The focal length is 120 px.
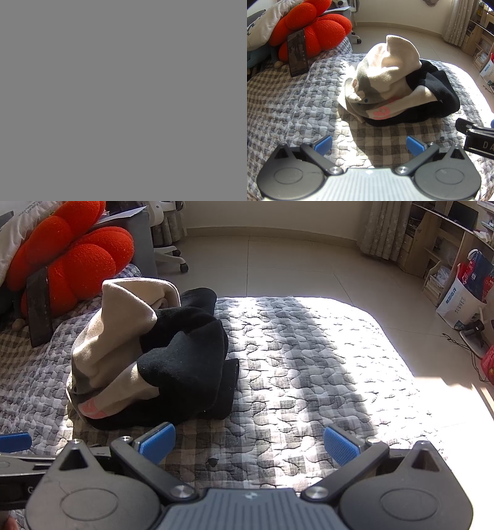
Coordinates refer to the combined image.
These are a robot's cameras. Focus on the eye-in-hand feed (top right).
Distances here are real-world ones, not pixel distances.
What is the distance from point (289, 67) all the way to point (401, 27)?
2.03 meters

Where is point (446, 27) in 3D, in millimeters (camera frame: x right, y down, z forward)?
(1377, -1435, 1289)

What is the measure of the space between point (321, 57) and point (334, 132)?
1.048 feet

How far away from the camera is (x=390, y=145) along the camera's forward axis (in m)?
0.19

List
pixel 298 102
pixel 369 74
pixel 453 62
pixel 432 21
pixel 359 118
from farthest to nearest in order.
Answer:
pixel 432 21
pixel 453 62
pixel 298 102
pixel 359 118
pixel 369 74

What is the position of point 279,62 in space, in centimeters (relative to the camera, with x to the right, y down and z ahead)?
(-34.9, -18.0, 32.2)

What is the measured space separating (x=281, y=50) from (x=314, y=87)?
0.29m

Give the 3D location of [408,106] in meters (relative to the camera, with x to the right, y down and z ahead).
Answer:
(0.061, -0.003, 0.171)

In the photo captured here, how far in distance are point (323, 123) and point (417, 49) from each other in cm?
141.7

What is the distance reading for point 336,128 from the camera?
21.5 cm

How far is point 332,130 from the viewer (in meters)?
0.21

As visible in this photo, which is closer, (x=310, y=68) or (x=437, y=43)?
(x=310, y=68)

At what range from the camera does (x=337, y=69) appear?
309 millimetres

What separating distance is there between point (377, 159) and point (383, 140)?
3.7cm

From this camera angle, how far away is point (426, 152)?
7.6cm

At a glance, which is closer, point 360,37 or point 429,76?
point 429,76

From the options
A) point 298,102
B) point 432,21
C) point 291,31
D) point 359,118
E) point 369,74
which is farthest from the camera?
point 432,21

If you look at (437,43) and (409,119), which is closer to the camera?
(409,119)

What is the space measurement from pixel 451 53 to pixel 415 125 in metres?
1.78

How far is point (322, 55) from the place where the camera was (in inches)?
15.36

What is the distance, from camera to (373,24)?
1637mm

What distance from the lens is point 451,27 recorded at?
3.915 feet

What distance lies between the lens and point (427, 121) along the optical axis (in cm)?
21.6
